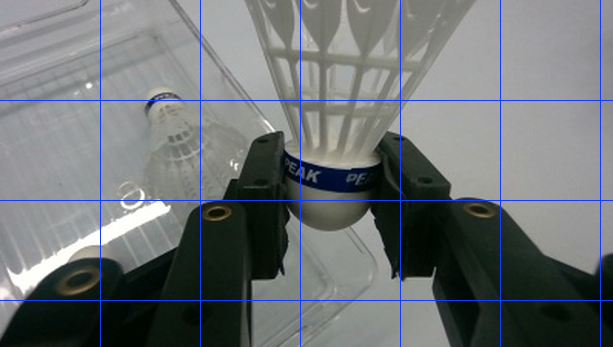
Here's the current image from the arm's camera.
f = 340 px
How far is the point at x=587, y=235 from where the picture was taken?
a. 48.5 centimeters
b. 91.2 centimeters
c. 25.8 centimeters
c.
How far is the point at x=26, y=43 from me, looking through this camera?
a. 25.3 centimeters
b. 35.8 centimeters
a.
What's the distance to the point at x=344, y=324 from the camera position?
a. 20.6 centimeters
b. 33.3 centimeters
a.
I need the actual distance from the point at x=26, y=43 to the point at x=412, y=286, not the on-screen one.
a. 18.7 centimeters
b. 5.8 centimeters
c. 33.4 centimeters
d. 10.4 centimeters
c.
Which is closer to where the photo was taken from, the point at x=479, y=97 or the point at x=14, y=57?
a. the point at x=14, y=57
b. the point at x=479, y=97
a.
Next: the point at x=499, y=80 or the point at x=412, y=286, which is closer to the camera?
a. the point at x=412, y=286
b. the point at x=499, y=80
a.
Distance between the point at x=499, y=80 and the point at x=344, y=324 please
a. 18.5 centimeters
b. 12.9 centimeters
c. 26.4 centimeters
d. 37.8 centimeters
c.
